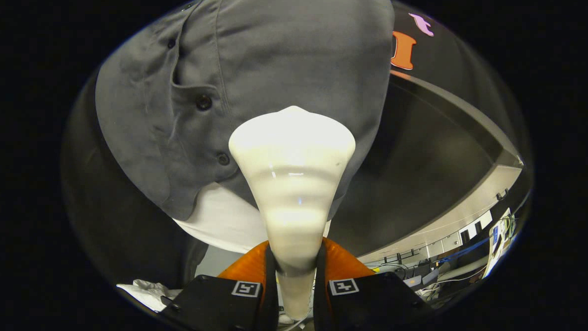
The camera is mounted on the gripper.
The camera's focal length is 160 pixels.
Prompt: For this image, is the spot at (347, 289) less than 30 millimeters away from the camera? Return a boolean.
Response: False

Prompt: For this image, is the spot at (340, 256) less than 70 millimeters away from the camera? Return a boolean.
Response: False

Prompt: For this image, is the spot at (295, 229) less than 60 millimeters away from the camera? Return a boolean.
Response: False

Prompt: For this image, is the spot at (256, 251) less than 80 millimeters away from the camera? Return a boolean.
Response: False

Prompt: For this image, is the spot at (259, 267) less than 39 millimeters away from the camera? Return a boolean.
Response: False

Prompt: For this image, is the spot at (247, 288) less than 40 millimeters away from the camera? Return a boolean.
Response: False

